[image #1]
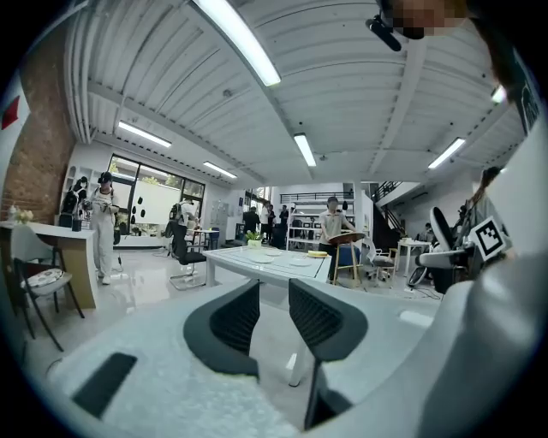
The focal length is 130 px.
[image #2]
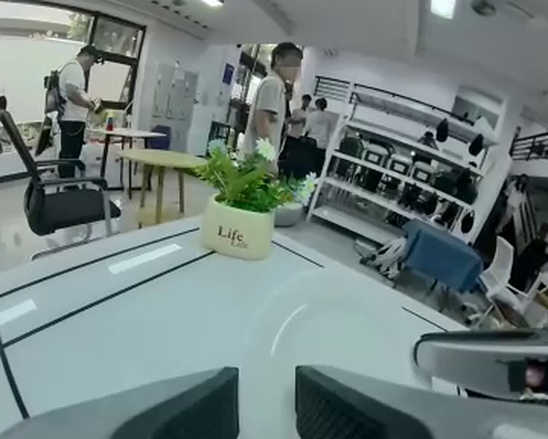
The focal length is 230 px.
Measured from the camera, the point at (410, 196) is 2.82 metres away.
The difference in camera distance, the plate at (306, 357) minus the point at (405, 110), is -2.49 metres.
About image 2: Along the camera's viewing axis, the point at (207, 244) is 0.35 metres out.
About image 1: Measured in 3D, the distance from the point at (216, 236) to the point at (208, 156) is 2.52 metres.
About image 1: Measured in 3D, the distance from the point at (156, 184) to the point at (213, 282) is 4.38 metres.
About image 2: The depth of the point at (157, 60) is 3.30 metres.
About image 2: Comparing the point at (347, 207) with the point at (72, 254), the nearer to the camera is the point at (72, 254).
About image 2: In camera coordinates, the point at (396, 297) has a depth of 0.36 metres.
